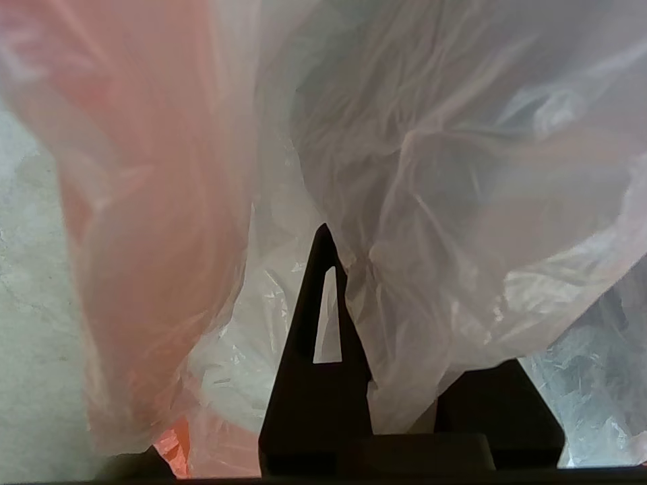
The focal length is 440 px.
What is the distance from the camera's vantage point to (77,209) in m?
0.315

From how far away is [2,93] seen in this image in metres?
0.277

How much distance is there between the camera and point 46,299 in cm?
36.6

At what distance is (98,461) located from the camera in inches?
19.54

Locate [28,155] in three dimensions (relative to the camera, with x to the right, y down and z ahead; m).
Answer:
(-0.199, -0.059, 0.301)

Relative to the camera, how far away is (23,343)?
0.385 meters

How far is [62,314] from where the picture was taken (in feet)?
1.243

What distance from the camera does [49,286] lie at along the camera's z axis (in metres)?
0.360

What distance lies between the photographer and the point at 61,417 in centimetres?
44.8

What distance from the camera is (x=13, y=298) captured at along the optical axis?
1.175 ft
